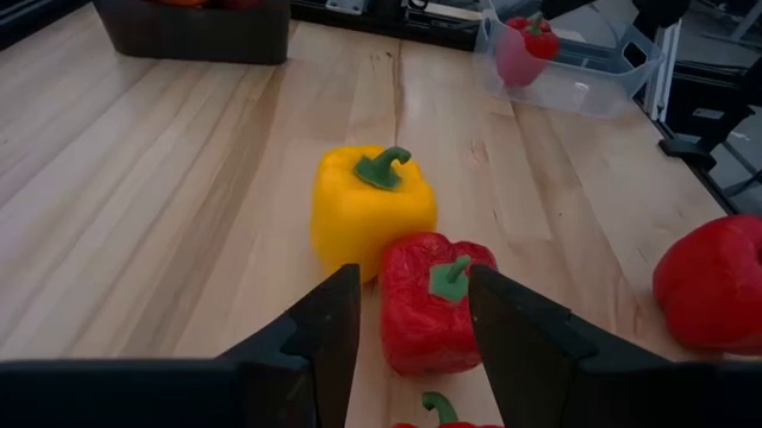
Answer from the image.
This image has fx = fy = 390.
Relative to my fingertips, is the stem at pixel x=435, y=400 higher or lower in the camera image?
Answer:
lower
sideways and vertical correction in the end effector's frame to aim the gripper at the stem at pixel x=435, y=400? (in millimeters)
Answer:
right by 13 millimeters, down by 80 millimeters
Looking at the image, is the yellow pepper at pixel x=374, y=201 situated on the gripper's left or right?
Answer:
left
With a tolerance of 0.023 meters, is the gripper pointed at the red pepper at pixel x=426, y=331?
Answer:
no
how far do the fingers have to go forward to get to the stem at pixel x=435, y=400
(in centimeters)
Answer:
around 3.7 centimeters
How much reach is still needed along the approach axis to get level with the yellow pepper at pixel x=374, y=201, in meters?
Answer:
around 0.096 meters
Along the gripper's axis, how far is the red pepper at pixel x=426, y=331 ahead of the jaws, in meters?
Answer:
around 0.041 meters
